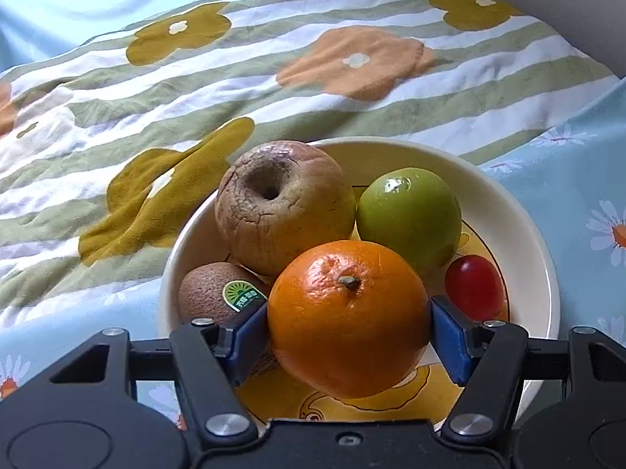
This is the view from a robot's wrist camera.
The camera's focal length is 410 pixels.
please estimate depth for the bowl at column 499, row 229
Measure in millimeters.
221 mm.
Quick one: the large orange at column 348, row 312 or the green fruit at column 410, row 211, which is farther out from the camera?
The green fruit.
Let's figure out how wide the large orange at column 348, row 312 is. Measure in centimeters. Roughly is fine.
5 cm.
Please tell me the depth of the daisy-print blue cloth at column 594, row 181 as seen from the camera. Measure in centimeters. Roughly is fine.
27 cm.
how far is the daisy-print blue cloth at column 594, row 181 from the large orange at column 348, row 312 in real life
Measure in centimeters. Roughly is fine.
24 cm.
